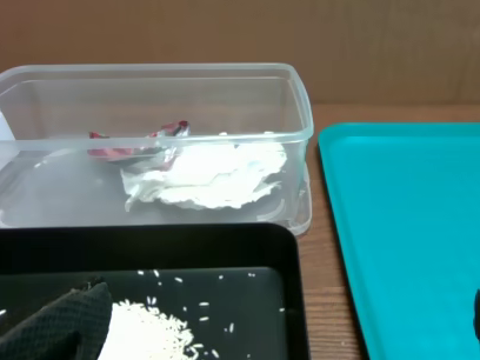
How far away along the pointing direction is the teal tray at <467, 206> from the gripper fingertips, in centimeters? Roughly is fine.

26 centimeters

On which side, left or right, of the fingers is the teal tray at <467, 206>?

Right

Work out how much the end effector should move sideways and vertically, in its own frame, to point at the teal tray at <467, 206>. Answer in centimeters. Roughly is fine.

Right: 18 centimeters, down: 14 centimeters

